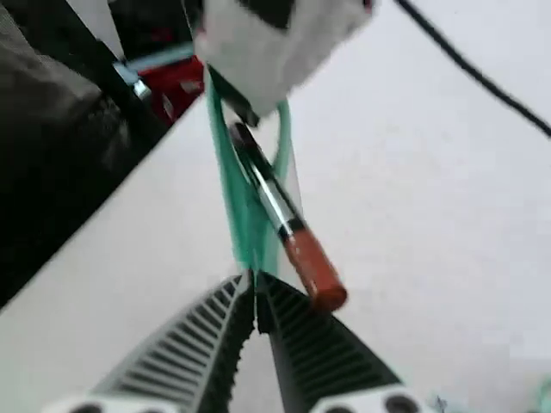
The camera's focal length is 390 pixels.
In camera coordinates, the spot at pixel x=246, y=15 has a depth of 13.3 cm.
The segment joining the spot at pixel x=469, y=329 and the spot at pixel x=295, y=140 has a length of 27.3 cm.
The estimated depth of the spot at pixel x=438, y=90 from the camera is 43.2 cm.
The actual distance between the spot at pixel x=246, y=15 and the spot at pixel x=438, y=90 is close to 36.0 cm.
